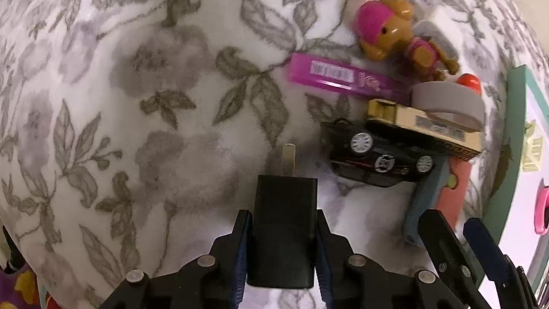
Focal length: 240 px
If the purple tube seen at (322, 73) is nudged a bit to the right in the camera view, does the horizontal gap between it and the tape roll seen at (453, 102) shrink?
yes

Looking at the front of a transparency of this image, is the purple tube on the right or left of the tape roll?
left

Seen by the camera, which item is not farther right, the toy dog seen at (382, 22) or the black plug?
the black plug

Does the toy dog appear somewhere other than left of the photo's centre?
yes

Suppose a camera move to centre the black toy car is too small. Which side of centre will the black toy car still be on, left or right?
right

